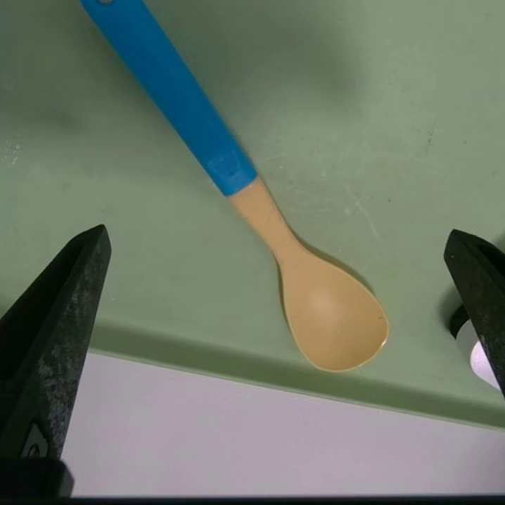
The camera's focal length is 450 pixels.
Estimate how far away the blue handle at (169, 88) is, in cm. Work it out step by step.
True size ≈ 1.4 cm
Opposite edges: (153, 100), (190, 73)
Apparent size = √((190 − 153)² + (100 − 73)²) = 46 px
Depth = focal length × true size ÷ apparent size = 450 × 1.4 ÷ 46 = 13.7 cm
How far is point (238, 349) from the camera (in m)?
0.213
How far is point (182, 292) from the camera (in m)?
0.193
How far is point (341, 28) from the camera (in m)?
0.154
